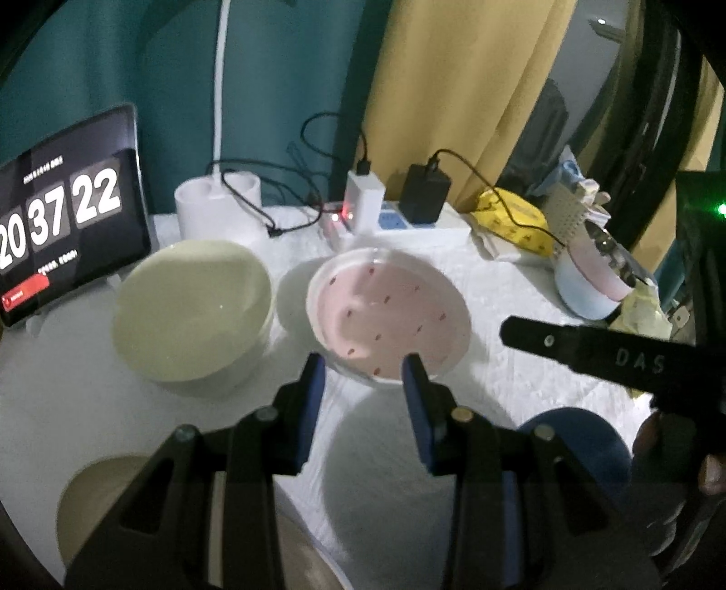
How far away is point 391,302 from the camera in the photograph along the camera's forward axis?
0.25 m

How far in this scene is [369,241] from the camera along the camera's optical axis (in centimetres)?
30.1

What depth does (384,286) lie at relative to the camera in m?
0.25

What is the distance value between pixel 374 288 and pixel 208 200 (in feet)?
0.58

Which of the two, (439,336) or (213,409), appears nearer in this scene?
(213,409)

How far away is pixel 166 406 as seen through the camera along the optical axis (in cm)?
15.7

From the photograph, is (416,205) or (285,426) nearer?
(285,426)

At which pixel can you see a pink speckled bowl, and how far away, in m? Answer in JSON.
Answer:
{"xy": [390, 313], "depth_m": 0.249}

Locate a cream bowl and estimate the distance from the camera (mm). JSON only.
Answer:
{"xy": [191, 309], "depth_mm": 205}

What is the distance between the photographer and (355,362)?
214mm

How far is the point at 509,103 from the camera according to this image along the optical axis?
252 millimetres

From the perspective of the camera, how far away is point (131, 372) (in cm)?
16.2

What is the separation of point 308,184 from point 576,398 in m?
0.41

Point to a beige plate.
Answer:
(91, 499)

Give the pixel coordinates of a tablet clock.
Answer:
[68,236]

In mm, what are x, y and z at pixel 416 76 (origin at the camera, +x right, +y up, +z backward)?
(57, 222, -219)

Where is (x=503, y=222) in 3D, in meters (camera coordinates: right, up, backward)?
(0.191, 0.094, -0.330)

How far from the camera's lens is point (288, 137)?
269 millimetres

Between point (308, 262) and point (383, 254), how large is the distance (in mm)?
90

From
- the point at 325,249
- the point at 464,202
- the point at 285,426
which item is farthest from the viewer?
the point at 464,202

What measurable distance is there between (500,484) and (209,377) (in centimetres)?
13.9
